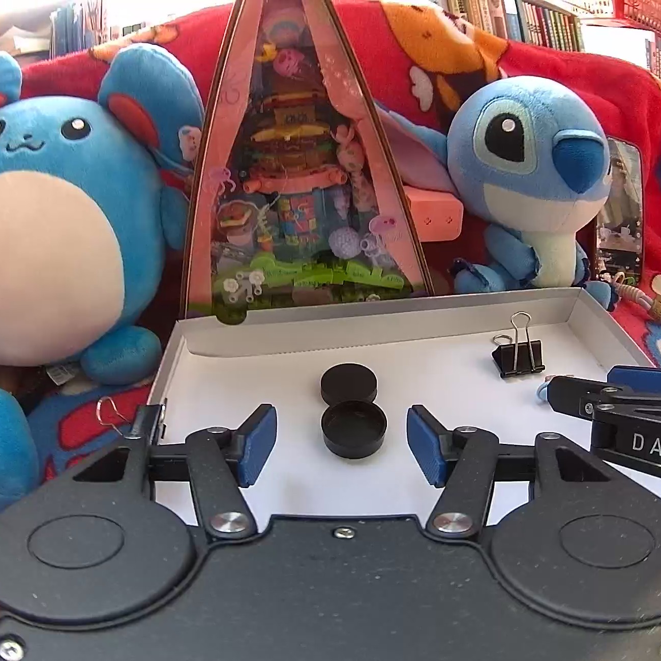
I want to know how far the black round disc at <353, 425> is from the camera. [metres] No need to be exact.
0.19

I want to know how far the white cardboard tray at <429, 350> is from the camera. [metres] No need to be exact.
0.25

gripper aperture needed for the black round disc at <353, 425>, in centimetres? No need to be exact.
3

